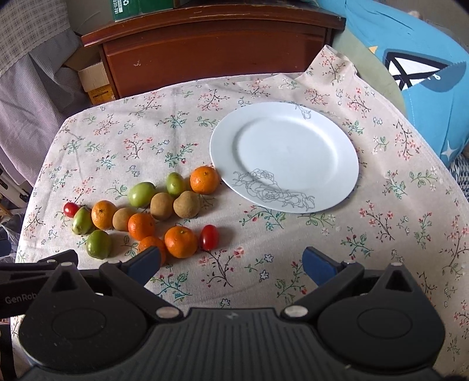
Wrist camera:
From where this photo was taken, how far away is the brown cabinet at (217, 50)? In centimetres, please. 33.9
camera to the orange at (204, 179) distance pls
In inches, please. 9.4
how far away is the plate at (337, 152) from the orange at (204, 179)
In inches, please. 7.3
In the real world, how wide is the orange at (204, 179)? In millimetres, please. 35
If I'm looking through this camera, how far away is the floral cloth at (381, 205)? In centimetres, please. 24.0
